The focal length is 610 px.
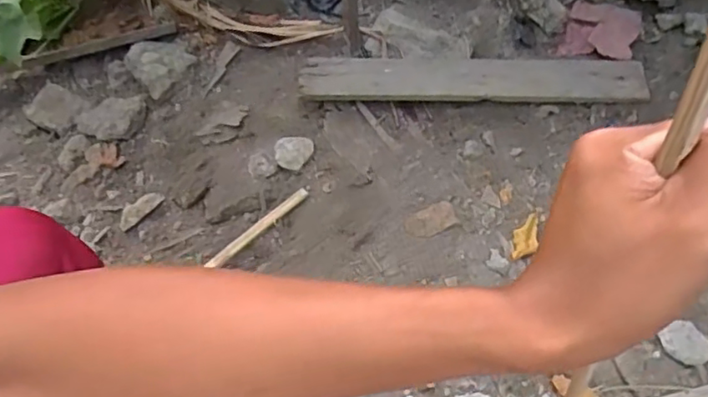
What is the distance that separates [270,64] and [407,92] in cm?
27.9

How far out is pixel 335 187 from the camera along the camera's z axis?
100.0cm

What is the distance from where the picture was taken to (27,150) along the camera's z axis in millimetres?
1131

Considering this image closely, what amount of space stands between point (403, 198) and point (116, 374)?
2.427ft

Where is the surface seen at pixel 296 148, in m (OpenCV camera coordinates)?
(-0.096, -0.083, 1.027)

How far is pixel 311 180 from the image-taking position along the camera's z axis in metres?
1.005

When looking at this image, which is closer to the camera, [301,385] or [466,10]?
[301,385]

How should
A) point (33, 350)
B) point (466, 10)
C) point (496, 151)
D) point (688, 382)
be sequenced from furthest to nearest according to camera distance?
1. point (466, 10)
2. point (496, 151)
3. point (688, 382)
4. point (33, 350)

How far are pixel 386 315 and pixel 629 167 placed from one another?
0.113 metres

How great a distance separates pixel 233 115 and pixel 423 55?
360 mm

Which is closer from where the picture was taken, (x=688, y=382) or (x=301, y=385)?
(x=301, y=385)

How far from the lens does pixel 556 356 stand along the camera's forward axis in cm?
25.2

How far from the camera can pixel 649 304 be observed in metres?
0.235

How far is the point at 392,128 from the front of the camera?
3.485 ft

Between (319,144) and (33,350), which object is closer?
(33,350)

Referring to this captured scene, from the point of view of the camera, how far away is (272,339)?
0.881 ft

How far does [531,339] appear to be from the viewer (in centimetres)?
25.2

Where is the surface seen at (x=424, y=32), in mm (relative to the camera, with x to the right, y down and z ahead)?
(130, -308, 1136)

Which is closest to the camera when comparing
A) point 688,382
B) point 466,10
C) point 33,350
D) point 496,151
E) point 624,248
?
point 624,248

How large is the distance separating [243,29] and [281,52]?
11.0 cm

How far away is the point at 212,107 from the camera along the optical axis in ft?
3.684

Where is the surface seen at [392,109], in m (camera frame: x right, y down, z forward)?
(0.068, -0.155, 1.071)

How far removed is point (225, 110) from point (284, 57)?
0.158m
